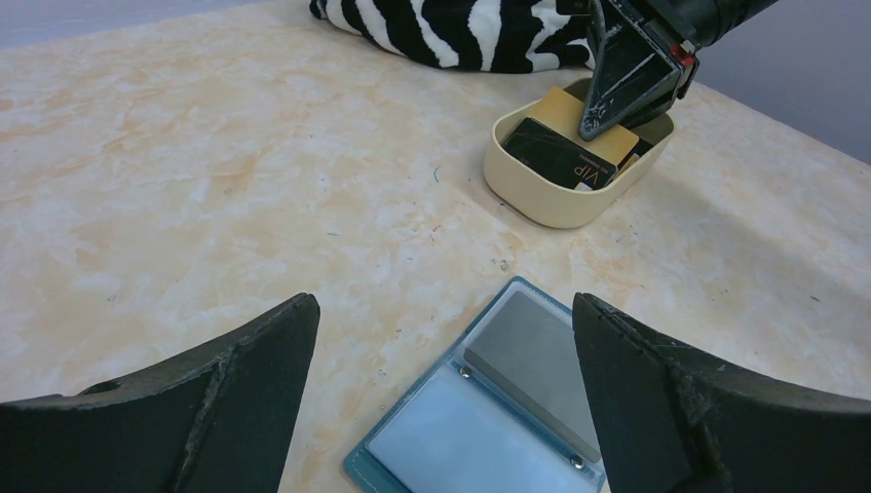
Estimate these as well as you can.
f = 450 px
Input: Sideways adjustment for the tan tray at (558, 205)? A rough figure will do.
Output: Right by 8 cm
Input: what's the forward distance to the tan tray at (558, 205) from the fingertips along the tool axis
A rough figure will do.
Output: 15 cm
